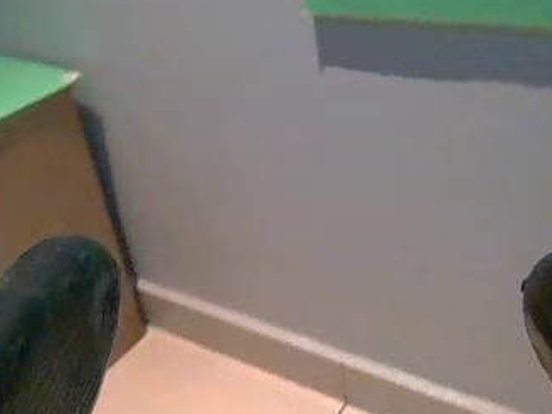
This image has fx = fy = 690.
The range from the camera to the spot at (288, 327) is 101.4 cm.
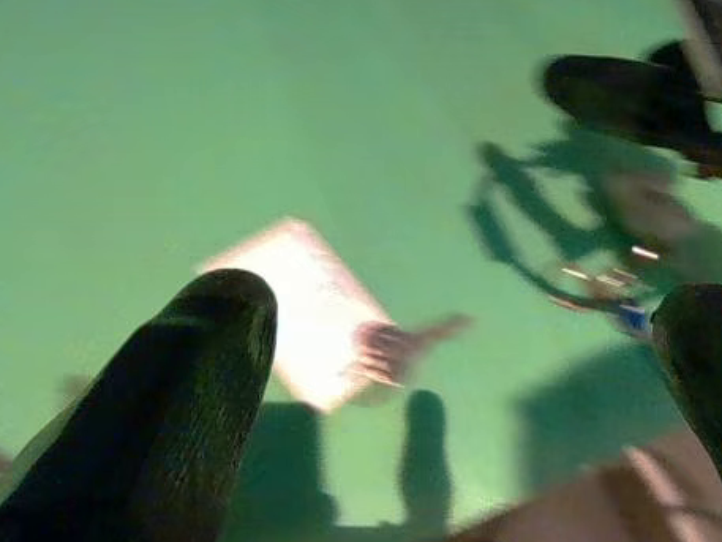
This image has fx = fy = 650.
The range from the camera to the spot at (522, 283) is 27.3 cm.
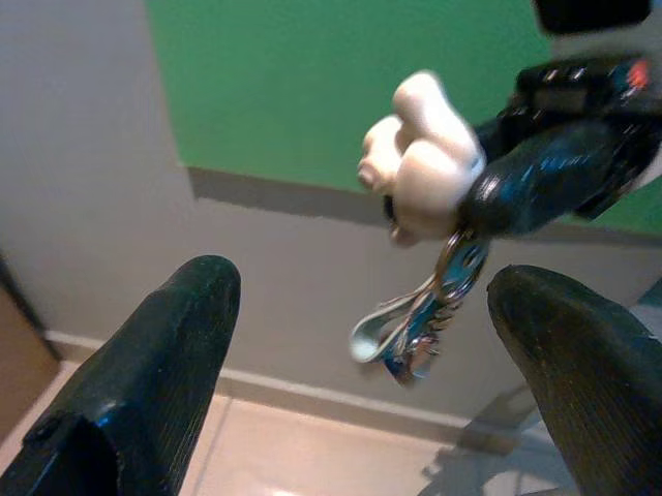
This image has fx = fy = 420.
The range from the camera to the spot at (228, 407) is 90.0 cm.
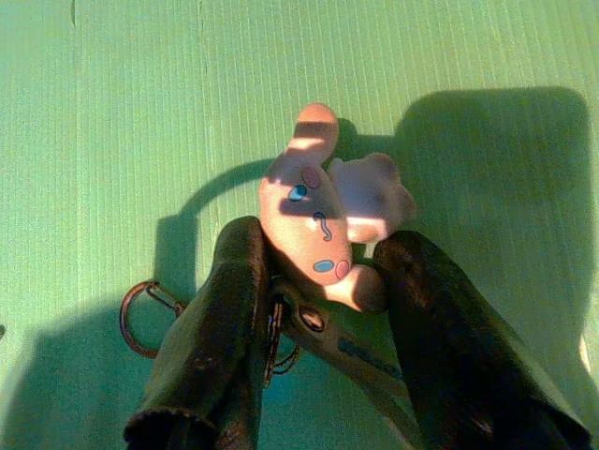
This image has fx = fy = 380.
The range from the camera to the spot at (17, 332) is 14.8 cm.
